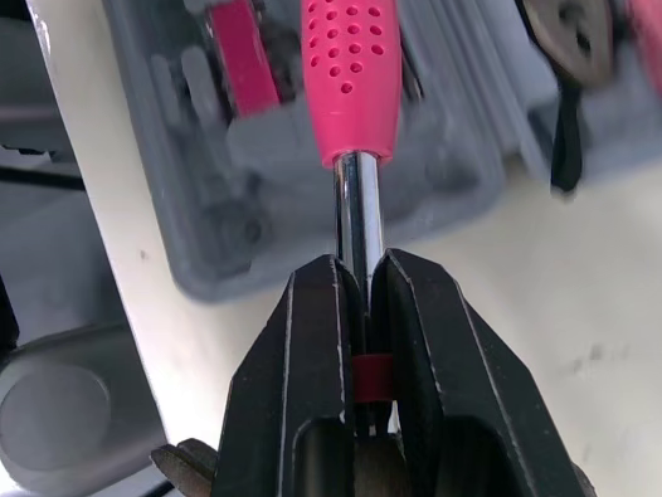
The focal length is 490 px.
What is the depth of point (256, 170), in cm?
17.8
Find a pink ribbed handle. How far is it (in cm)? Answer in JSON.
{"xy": [353, 43], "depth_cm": 10.8}
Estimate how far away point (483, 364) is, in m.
0.062
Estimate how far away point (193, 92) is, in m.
0.181
